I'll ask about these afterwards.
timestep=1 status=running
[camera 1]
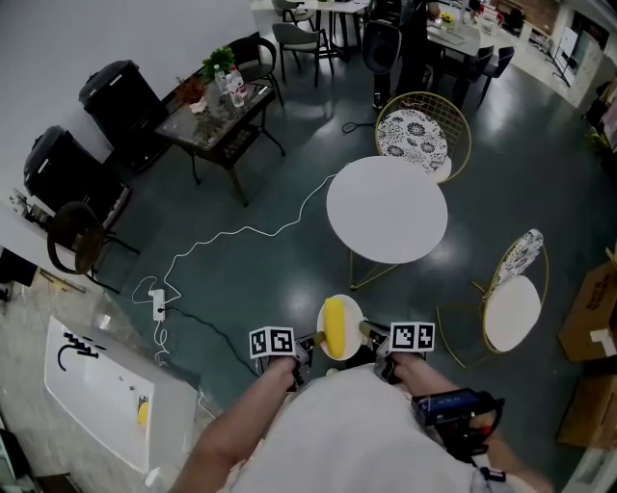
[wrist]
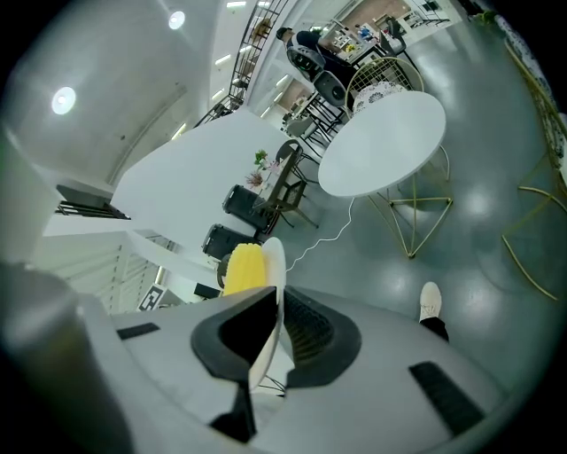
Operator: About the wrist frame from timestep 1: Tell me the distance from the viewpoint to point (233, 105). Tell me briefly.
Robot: About 441 cm from the camera.
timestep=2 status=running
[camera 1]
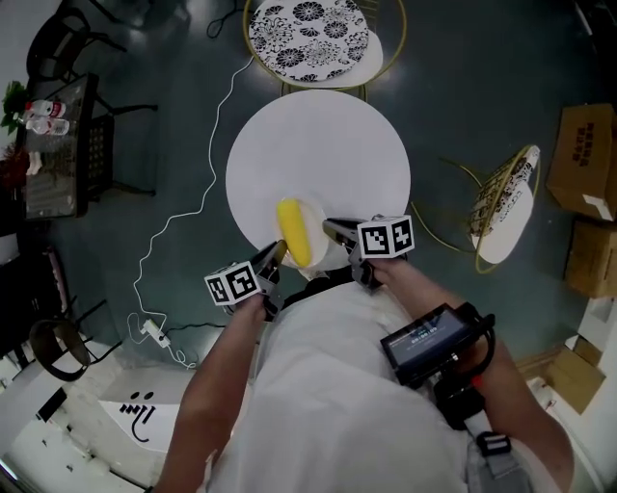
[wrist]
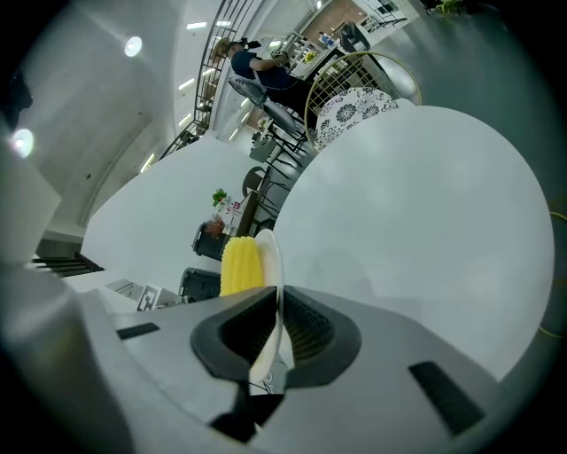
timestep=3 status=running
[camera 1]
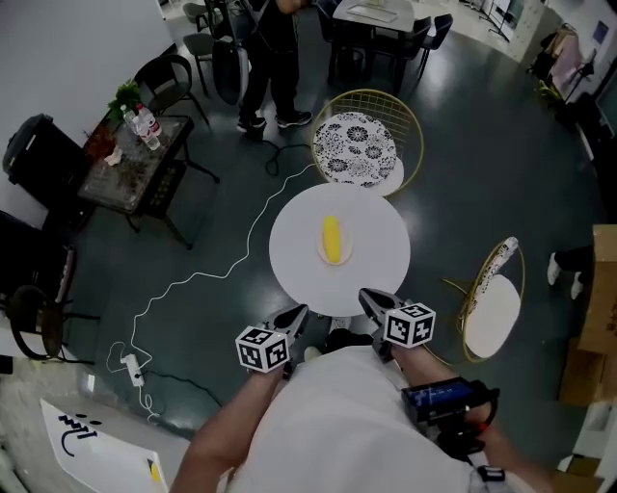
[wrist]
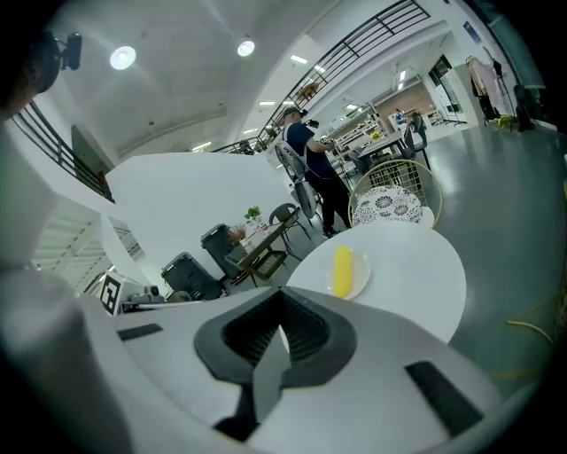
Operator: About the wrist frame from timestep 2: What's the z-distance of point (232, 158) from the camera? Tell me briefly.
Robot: Around 319 cm.
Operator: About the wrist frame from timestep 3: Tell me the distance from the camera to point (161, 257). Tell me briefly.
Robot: Roughly 207 cm from the viewpoint.
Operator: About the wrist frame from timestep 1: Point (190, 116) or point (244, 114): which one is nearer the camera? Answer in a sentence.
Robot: Pretty sure it's point (244, 114).
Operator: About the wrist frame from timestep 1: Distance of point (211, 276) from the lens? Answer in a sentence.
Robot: The depth is 212 cm.
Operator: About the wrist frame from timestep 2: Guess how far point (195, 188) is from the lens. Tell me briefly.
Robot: 260 cm.
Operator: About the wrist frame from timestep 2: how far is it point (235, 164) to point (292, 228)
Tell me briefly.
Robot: About 346 cm, straight-line.
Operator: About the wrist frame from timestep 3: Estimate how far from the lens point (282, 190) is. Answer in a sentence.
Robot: It's 391 cm away.
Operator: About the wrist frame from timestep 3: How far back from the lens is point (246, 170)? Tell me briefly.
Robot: Looks like 347 cm.
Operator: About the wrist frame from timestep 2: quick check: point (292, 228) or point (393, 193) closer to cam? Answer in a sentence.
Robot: Point (393, 193) sits closer.
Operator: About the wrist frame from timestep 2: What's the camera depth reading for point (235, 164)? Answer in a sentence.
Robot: Point (235, 164) sits about 317 cm away.
